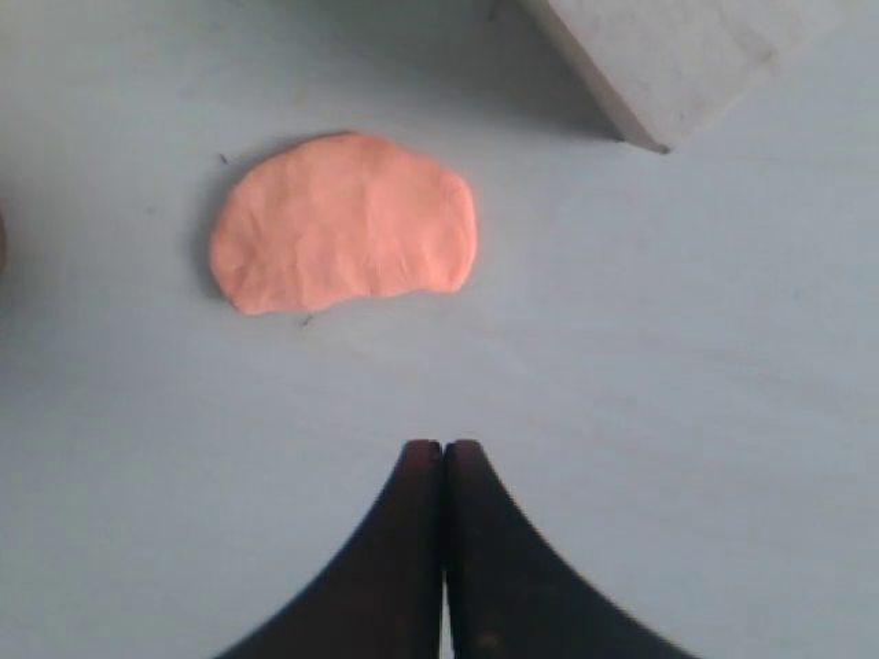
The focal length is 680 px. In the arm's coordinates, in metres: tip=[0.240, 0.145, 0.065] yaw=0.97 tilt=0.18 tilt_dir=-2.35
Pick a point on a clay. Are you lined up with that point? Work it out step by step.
Clay: pixel (349, 216)
Where the gripper would land: (489, 333)
Error right in the picture ≈ -0.039 m
Error up in the picture ≈ 0.034 m
Picture right, in the arm's axes = (cos(yaw), sin(yaw)) = (cos(0.97), sin(0.97)) = (0.565, 0.825)
Picture up, in the arm's axes = (-sin(yaw), cos(yaw)) = (-0.825, 0.565)
Move = error right * picture right + error up * picture up = -0.039 * (0.565, 0.825) + 0.034 * (-0.825, 0.565) = (-0.050, -0.013) m
Goal = tip + move = (0.240, 0.145) + (-0.050, -0.013) = (0.190, 0.132) m
Distance to move = sqrt((-0.050)^2 + (-0.013)^2) = 0.052 m
Lined up (within 0.02 m)? 0.052 >= 0.02, so no
